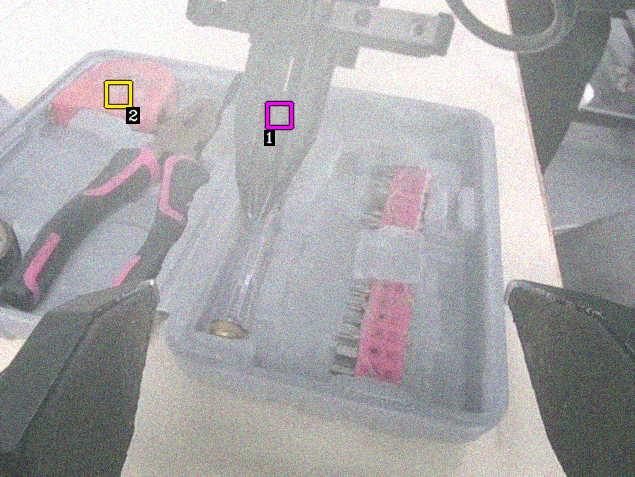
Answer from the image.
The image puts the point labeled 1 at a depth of 199 millimeters.
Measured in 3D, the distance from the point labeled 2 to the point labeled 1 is 131 millimeters.
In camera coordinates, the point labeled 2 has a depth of 282 millimeters.
